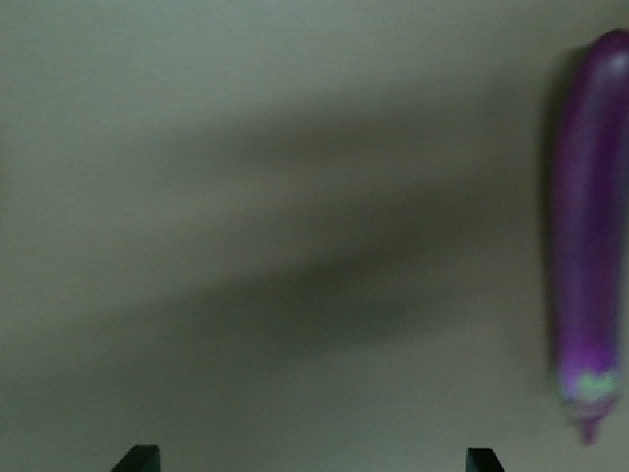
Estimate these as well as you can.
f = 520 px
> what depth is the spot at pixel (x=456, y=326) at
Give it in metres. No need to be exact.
0.31 m
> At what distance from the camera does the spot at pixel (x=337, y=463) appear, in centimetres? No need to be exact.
34 cm
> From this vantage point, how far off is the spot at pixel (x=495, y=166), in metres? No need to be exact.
0.28 m
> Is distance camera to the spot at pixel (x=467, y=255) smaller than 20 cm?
No
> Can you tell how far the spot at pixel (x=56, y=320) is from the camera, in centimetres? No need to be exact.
30 cm
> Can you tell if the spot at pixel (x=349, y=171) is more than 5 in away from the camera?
Yes
